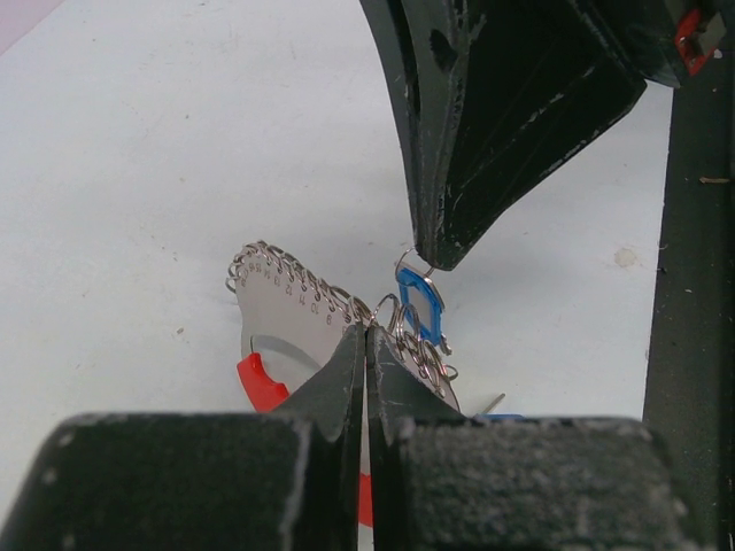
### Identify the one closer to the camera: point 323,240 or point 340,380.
point 340,380

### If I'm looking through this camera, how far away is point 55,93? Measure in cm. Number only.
45.2

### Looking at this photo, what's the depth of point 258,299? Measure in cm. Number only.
22.1

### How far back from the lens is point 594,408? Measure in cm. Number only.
20.4

